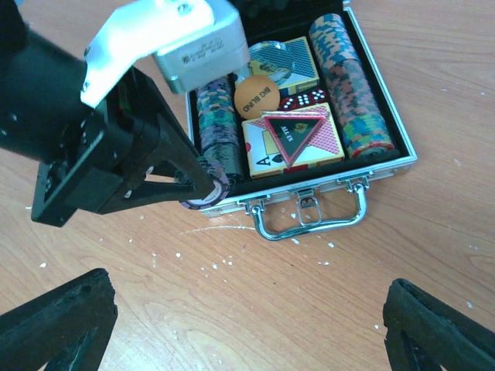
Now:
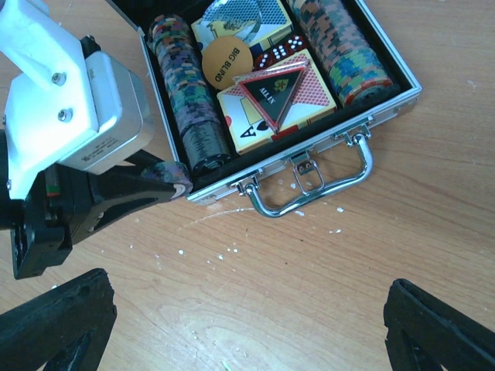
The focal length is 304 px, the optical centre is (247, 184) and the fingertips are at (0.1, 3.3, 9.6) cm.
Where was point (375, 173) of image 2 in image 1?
[366, 219]
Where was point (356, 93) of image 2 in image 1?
[363, 149]
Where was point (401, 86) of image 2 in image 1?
[401, 152]
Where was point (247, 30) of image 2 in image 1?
[280, 75]
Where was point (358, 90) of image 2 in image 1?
[365, 147]
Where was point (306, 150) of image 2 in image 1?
[312, 187]
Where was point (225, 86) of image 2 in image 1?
[251, 117]
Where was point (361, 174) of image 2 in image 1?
[354, 218]
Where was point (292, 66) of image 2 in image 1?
[313, 114]
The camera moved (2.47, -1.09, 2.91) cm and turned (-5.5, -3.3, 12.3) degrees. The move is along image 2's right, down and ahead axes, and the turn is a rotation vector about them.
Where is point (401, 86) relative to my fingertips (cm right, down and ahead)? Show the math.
Same point in image 1: (401, 152)
Lens distortion: small
Without the rotation = (401, 152) rotated by (5.5, 3.3, -12.3) degrees = (413, 85)
Shift in x = 413 - 401 = 12 px
Pixels from centre = 413 - 247 = 166 px
Depth = (focal length · move right - pixels from centre · move ahead) / shift = (304 · 2.47 - 166 · 2.91) / 12 = (750.88 - 483.06) / 12 = 267.82 / 12 = 22.3 cm
Right of the camera ≈ 11.5 cm
Down from the camera ≈ -7.3 cm
From the fingertips = (right, down, depth) - fingertips = (11.5, -7.3, 22.3) - (0.1, 3.3, 9.6) = (11.4, -10.6, 12.7) cm
Is that point where the fingertips would close? no
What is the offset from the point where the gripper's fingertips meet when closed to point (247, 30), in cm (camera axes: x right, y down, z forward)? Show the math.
Same point in image 1: (280, 75)
Lens distortion: small
Without the rotation = (280, 75) rotated by (5.5, 3.3, -12.3) degrees = (271, 33)
Shift in x = 271 - 247 = 24 px
Pixels from centre = 271 - 247 = 24 px
Depth = (focal length · move right - pixels from centre · move ahead) / shift = (304 · 2.47 - 24 · 2.91) / 24 = (750.88 - 69.84) / 24 = 681.04 / 24 = 28.4 cm
Right of the camera ≈ 0.1 cm
Down from the camera ≈ -14.5 cm
From the fingertips = (right, down, depth) - fingertips = (0.1, -14.5, 28.4) - (0.1, 3.3, 9.6) = (0.0, -17.8, 18.8) cm
Is that point where the fingertips would close? no
